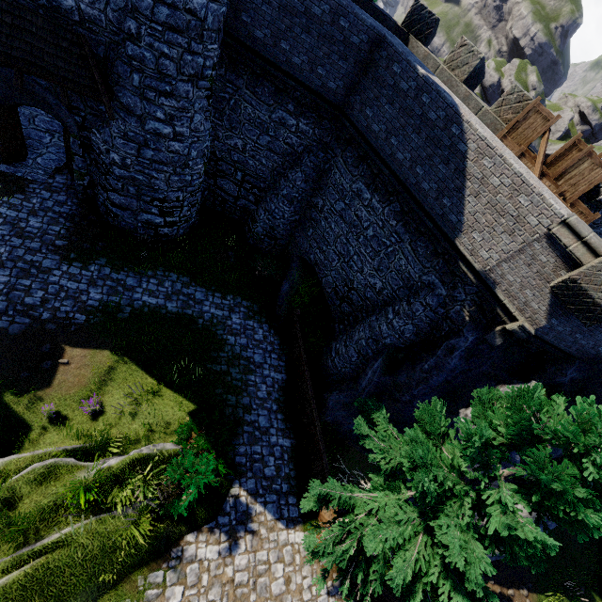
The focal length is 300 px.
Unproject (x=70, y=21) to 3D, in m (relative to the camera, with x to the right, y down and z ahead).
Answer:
(-6.81, -8.25, 8.88)

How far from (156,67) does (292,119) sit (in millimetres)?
5473

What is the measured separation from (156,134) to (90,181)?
4686 millimetres

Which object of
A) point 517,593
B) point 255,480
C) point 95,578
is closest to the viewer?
point 95,578

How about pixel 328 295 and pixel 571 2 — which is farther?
pixel 571 2

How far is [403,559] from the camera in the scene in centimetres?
673

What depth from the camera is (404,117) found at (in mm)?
10281

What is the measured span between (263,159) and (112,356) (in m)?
10.8

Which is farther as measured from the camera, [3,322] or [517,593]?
[517,593]

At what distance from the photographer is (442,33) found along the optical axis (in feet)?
221

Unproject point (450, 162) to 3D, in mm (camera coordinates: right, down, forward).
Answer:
(4756, -4426, 9602)

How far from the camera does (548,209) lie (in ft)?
26.6

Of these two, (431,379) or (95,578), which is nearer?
(95,578)

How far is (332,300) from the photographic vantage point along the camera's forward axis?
15727 mm

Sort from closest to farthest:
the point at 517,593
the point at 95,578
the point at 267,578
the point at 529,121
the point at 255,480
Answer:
1. the point at 95,578
2. the point at 267,578
3. the point at 255,480
4. the point at 529,121
5. the point at 517,593

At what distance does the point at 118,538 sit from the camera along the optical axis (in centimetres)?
650

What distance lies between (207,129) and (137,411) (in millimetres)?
10574

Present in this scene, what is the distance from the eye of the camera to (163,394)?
1035 cm

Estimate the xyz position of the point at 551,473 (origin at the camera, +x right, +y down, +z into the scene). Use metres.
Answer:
(4.43, 3.05, 5.32)

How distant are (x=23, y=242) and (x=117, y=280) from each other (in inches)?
136

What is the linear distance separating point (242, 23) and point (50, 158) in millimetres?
10543

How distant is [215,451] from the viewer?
353 inches

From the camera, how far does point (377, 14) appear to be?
42.0 feet
